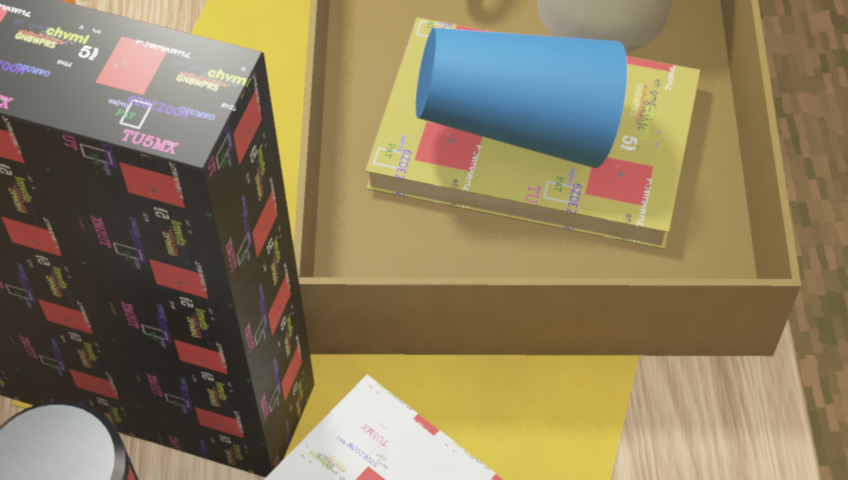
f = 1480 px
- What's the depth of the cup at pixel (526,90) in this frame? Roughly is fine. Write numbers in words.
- Eighty centimetres.
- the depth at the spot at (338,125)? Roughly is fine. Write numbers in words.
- Ninety centimetres.
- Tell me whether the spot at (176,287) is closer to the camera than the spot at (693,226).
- Yes.
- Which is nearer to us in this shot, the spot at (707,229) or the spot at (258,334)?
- The spot at (258,334).
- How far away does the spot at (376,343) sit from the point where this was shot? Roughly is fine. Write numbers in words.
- Eighty-one centimetres.
